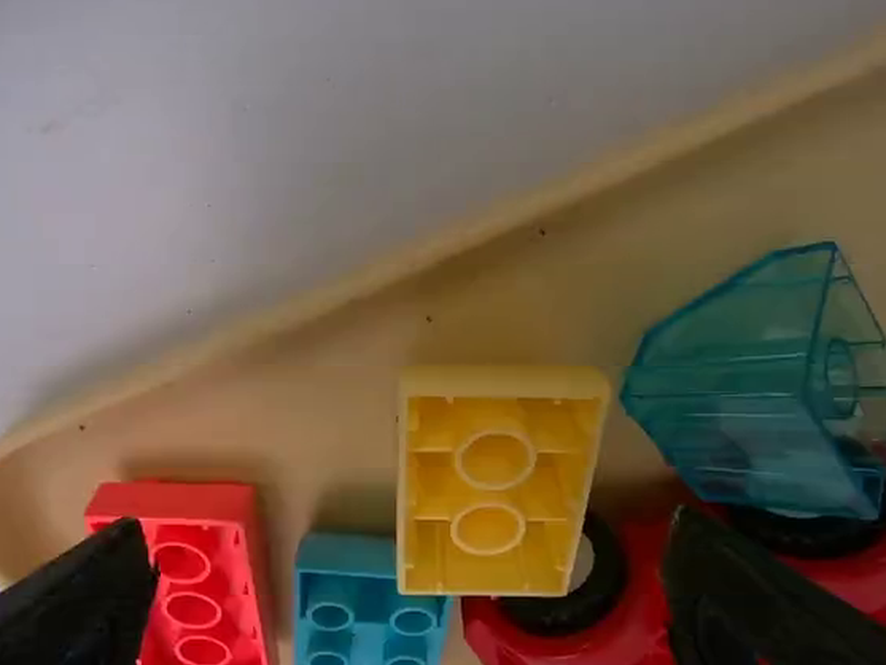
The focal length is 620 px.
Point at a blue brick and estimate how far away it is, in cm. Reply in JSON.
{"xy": [366, 619], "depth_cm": 12.8}
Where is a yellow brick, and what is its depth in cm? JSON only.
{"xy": [501, 482], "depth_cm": 10.5}
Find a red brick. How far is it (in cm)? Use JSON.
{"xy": [201, 586], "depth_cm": 13.6}
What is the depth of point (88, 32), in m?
0.092
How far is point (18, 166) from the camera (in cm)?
10.2
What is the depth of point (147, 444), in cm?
12.9
